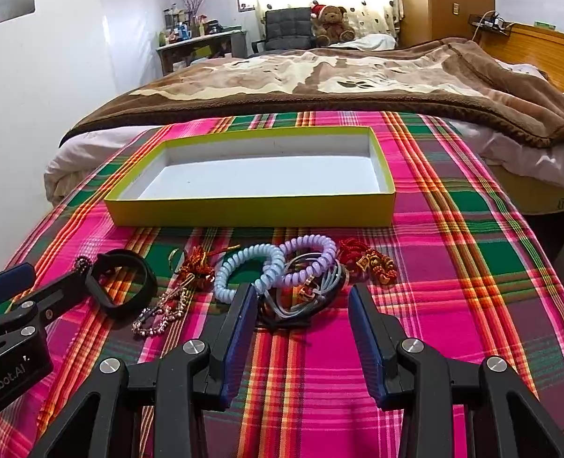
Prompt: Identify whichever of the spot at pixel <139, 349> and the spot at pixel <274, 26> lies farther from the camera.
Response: The spot at pixel <274, 26>

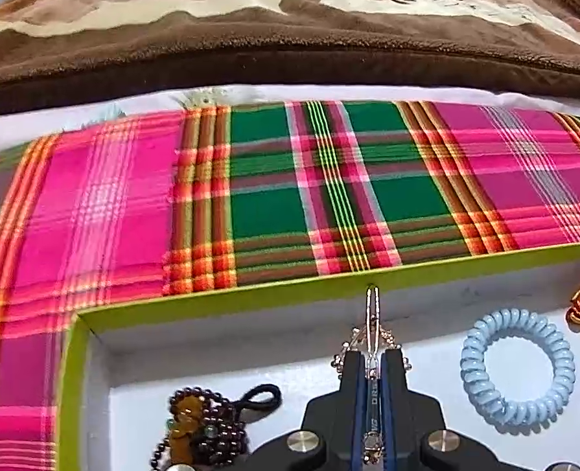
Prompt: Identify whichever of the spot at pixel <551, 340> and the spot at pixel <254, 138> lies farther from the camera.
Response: The spot at pixel <254, 138>

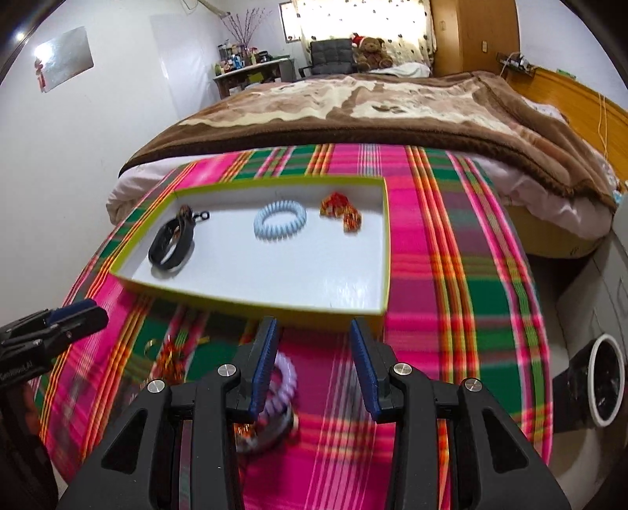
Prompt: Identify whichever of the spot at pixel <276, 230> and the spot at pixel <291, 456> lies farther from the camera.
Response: The spot at pixel <276, 230>

